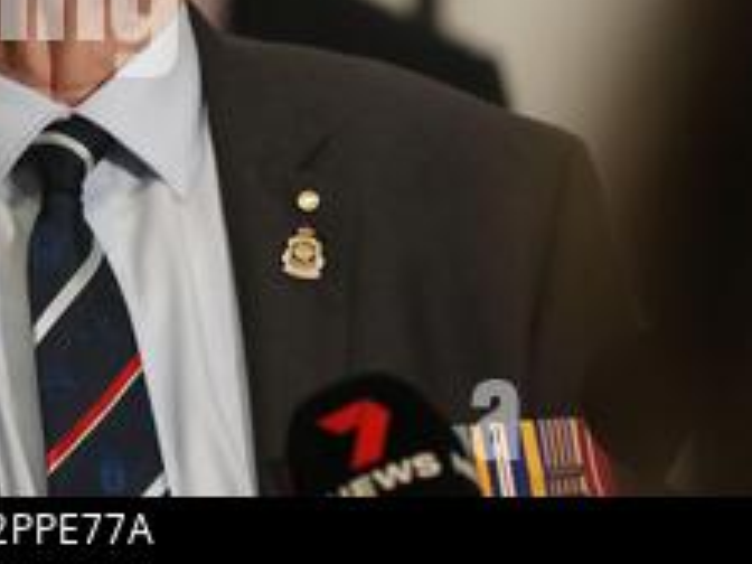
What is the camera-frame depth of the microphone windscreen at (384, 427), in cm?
407.4
